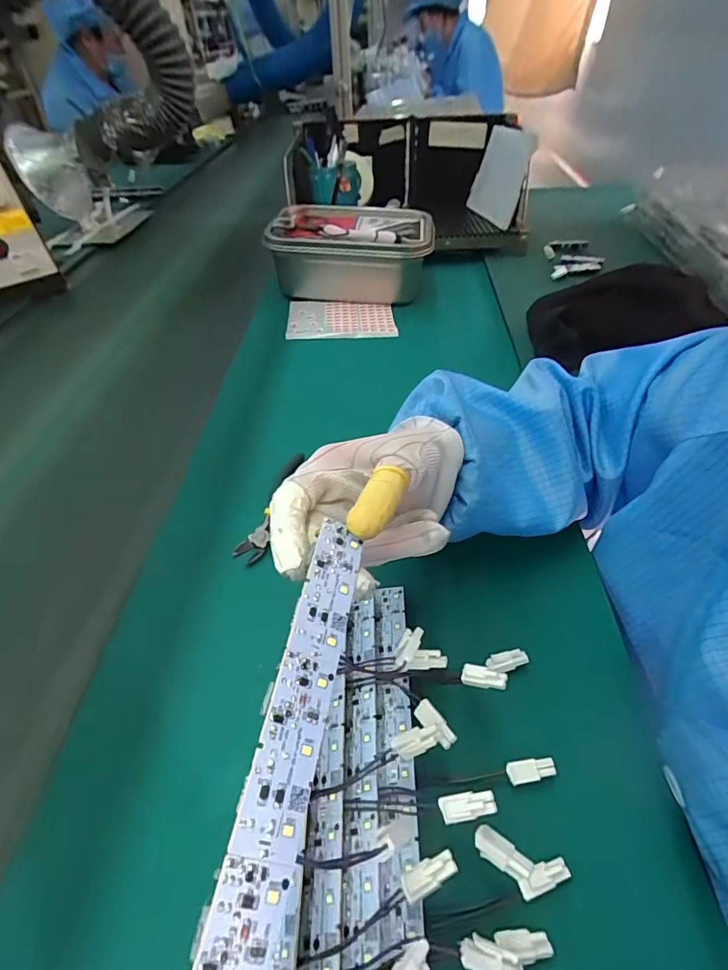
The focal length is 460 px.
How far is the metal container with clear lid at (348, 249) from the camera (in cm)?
70.3
